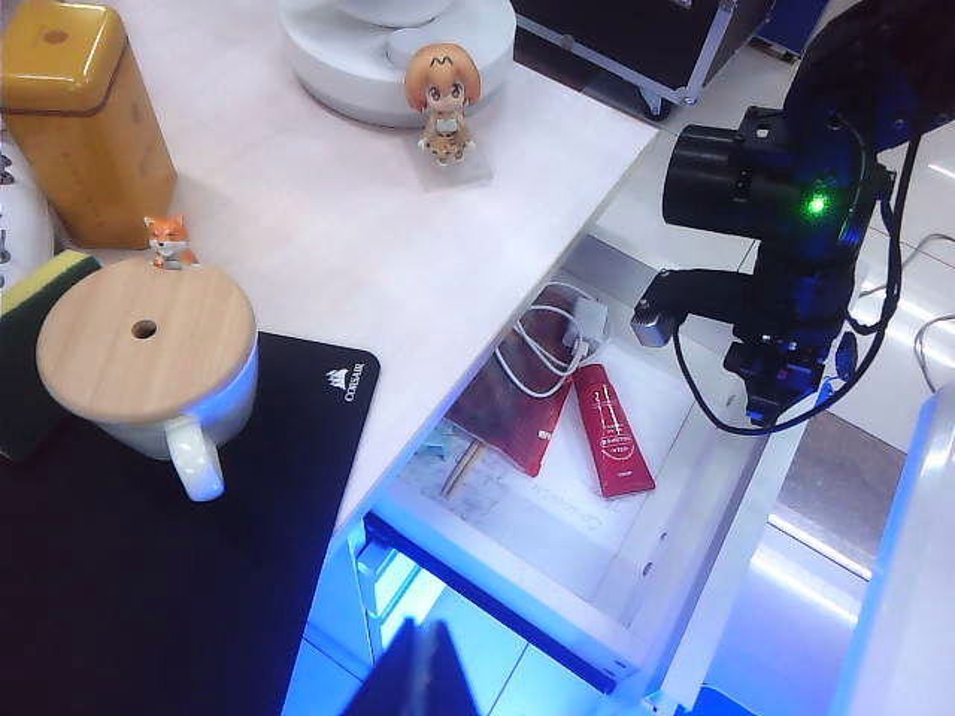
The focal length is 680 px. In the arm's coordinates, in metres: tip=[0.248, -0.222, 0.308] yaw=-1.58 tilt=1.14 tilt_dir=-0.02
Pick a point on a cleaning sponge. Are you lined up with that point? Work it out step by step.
Cleaning sponge: at (27, 348)
Spot straight below the gripper: below the picture
Gap right in the picture ≈ -0.235 m
Gap up in the picture ≈ 0.190 m
Picture right, in the arm's axes = (cos(yaw), sin(yaw)) = (cos(-1.58), sin(-1.58)) = (-0.009, -1.000)
Picture up, in the arm's axes = (-sin(yaw), cos(yaw)) = (1.000, -0.009)
Move = gap right × picture right + gap up × picture up = -0.235 × (-0.009, -1.000) + 0.190 × (1.000, -0.009) = (0.192, 0.233) m
Target = tip + move = (0.248, -0.222) + (0.192, 0.233) = (0.440, 0.011) m
Length of the move = √(0.192² + 0.233²) = 0.302 m
Lined up (within 0.02 m)? 0.302 ≥ 0.02, so no
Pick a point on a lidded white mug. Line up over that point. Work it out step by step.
Lidded white mug: at (146, 360)
Spot straight below the gripper: below the picture
Gap right in the picture ≈ -0.159 m
Gap up in the picture ≈ 0.173 m
Picture right, in the arm's axes = (cos(yaw), sin(yaw)) = (cos(-1.58), sin(-1.58)) = (-0.009, -1.000)
Picture up, in the arm's axes = (-sin(yaw), cos(yaw)) = (1.000, -0.009)
Move = gap right × picture right + gap up × picture up = -0.159 × (-0.009, -1.000) + 0.173 × (1.000, -0.009) = (0.174, 0.157) m
Target = tip + move = (0.248, -0.222) + (0.174, 0.157) = (0.422, -0.065) m
Length of the move = √(0.174² + 0.157²) = 0.234 m
Lined up before the move (within 0.02 m)? 0.234 ≥ 0.02, so no
